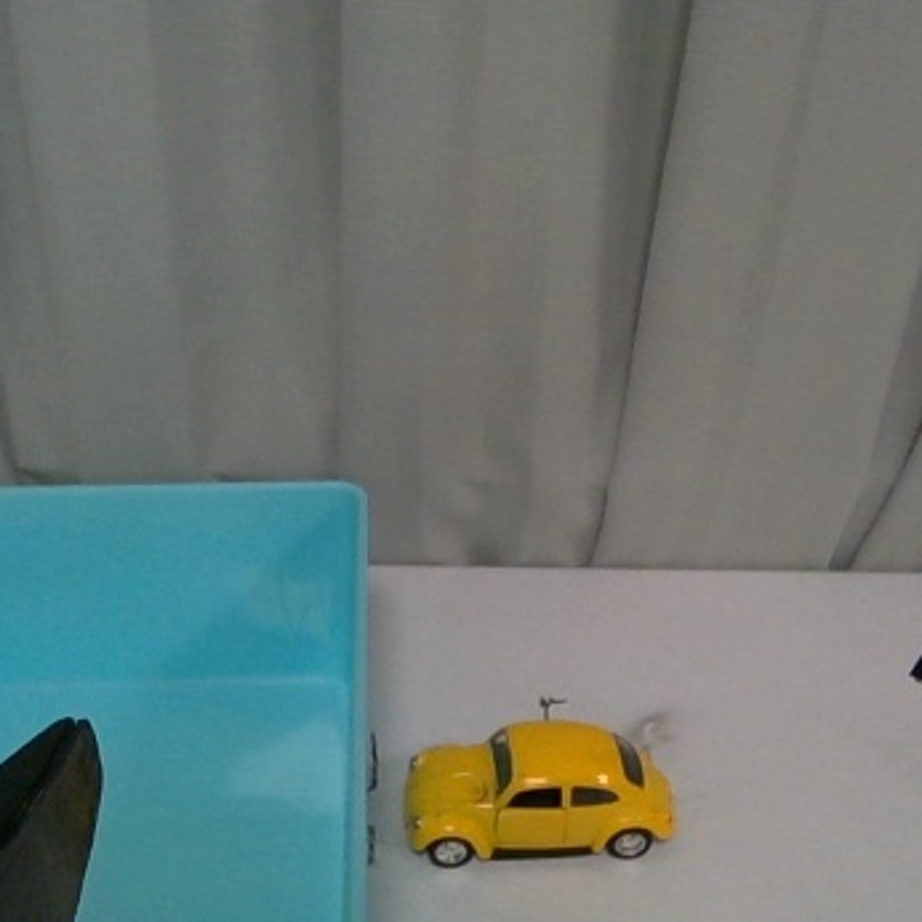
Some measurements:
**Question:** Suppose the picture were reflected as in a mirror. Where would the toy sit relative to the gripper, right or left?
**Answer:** left

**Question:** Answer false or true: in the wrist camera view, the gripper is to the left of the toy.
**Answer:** true

